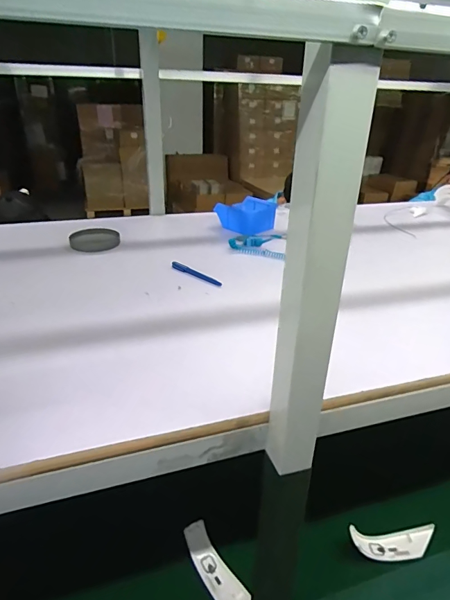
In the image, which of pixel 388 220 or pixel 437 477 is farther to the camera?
pixel 388 220

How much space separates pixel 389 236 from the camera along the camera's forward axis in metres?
1.090

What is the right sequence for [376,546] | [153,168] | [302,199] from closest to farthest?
[302,199], [376,546], [153,168]

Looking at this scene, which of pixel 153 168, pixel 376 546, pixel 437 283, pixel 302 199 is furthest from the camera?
pixel 153 168

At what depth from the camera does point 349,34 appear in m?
0.260

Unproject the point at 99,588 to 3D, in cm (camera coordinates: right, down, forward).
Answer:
(-22.6, 52.0, 72.9)

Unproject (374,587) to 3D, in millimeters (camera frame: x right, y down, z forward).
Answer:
(269, 519, 734)

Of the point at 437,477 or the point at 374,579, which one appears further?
the point at 437,477

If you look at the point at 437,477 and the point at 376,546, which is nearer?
the point at 376,546

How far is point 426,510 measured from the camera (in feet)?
2.895

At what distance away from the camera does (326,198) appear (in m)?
0.315

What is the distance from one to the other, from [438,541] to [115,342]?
76.3cm

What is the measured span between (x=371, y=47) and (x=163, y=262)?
67.6 centimetres

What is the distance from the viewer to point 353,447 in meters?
0.879

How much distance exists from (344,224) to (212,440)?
0.276m

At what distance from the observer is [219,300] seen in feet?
2.470

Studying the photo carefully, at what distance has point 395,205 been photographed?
1416 mm

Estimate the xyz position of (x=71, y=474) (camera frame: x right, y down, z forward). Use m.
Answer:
(-0.157, 0.180, 0.416)

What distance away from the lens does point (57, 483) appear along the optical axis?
16.37 inches

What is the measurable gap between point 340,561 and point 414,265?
649 mm

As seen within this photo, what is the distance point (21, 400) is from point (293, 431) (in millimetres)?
320

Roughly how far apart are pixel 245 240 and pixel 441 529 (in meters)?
0.756

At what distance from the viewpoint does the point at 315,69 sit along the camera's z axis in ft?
0.959
